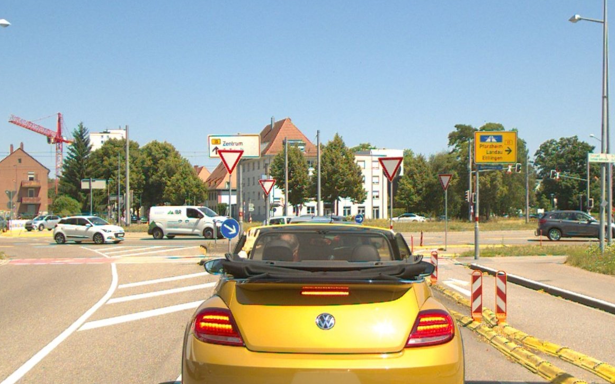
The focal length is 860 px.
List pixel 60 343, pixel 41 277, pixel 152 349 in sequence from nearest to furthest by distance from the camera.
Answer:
pixel 152 349, pixel 60 343, pixel 41 277

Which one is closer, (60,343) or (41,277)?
(60,343)

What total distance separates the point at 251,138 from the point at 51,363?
21700 mm

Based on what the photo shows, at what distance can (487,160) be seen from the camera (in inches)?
1202

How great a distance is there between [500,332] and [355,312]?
6810 mm

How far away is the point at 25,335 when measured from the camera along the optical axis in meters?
11.5

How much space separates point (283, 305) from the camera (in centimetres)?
507

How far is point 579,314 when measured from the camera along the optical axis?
13.6m

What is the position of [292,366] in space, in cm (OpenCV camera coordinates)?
(-9, 93, 477)

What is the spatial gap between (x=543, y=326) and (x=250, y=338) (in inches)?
322

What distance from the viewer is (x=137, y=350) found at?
32.2ft

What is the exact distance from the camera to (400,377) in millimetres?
4747

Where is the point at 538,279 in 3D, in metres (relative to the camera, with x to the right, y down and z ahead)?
(5.35, 1.93, 19.54)

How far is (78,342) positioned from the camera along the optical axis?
34.7ft

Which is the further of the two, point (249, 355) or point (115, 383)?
point (115, 383)

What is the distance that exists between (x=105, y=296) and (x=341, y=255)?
11.6 m

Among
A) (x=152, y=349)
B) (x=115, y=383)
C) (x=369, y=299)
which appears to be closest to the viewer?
(x=369, y=299)

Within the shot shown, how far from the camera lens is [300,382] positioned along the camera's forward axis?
4740mm

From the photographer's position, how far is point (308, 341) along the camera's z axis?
4875mm

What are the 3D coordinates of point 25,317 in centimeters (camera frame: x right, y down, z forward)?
(-448, 191, 1371)

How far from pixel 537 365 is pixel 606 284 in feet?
32.3

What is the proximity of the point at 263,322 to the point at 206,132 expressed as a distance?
25.5 meters

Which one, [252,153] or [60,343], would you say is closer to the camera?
[60,343]
